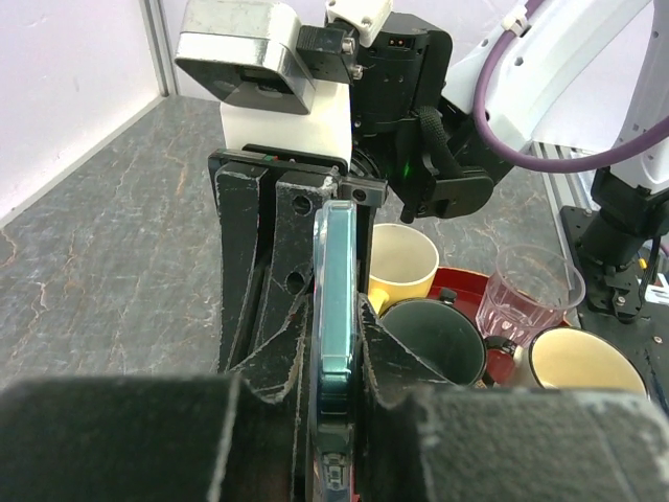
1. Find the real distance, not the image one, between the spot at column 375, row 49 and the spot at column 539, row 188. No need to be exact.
55 centimeters
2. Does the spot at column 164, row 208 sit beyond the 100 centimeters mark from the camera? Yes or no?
no
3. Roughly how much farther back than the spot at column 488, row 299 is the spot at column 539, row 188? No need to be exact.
23 centimeters
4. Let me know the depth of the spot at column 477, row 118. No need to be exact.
26 centimeters
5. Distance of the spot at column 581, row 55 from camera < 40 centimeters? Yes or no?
yes
